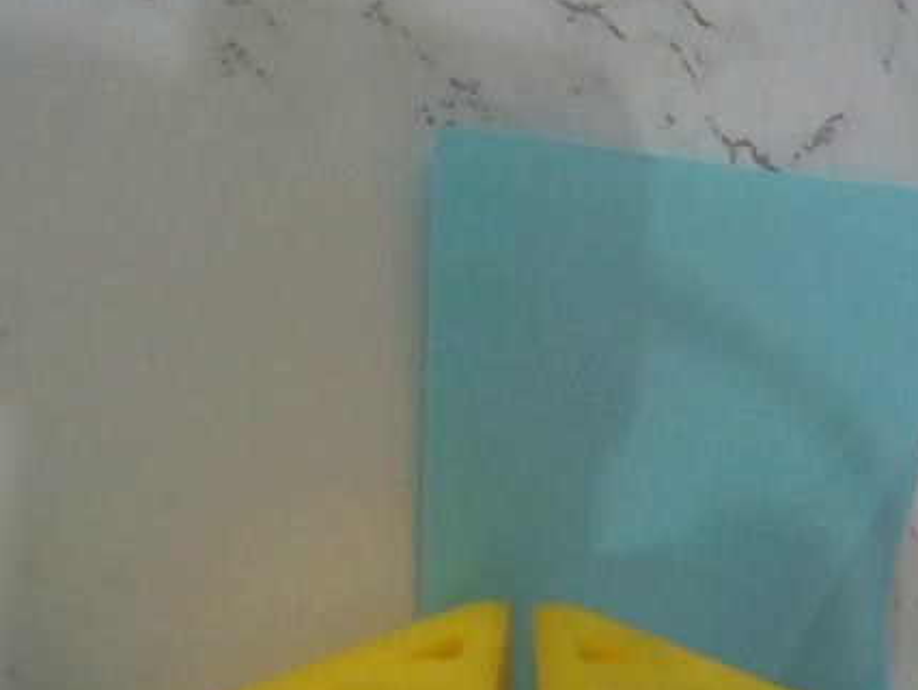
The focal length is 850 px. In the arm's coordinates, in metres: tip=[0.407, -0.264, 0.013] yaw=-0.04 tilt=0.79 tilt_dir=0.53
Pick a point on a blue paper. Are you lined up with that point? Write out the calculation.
Blue paper: pixel (679, 389)
Spot straight below the gripper: (512, 643)
Gap right in the image ≈ 0.027 m
Gap up in the image ≈ 0.027 m
Image right, in the arm's axes = (cos(yaw), sin(yaw)) = (cos(-0.04), sin(-0.04)) = (0.999, -0.040)
Image up, in the arm's axes = (-sin(yaw), cos(yaw)) = (0.040, 0.999)
Move = gap right × image right + gap up × image up = 0.027 × (0.999, -0.040) + 0.027 × (0.040, 0.999) = (0.028, 0.026) m
Target = tip + move = (0.407, -0.264) + (0.028, 0.026) = (0.435, -0.238) m
Distance to move = √(0.028² + 0.026²) = 0.038 m
Lined up (within 0.02 m)? 0.038 ≥ 0.02, so no
